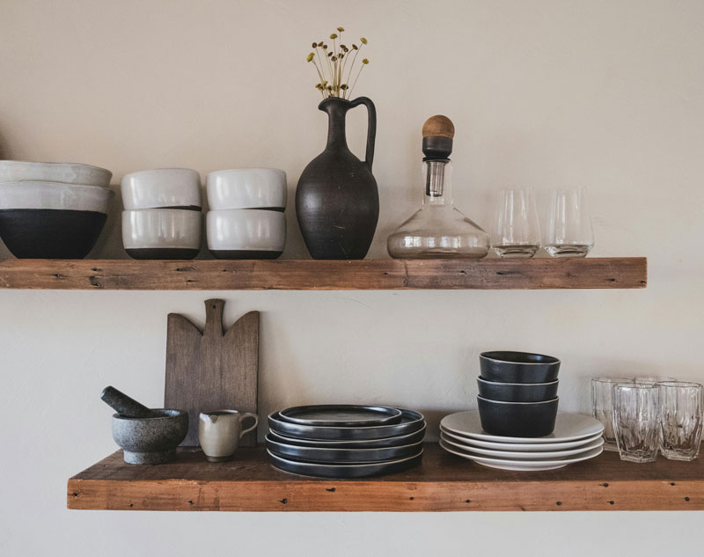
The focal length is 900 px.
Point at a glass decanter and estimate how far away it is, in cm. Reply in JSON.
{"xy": [438, 208], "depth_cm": 162.5}
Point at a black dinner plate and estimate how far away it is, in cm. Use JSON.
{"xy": [341, 453], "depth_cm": 148.7}
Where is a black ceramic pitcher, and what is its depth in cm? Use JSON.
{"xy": [340, 190], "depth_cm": 154.5}
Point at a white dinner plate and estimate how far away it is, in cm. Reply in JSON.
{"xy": [521, 464], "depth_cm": 150.0}
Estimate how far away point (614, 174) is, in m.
1.702
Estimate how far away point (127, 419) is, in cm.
152.3
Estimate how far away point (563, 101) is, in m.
1.703
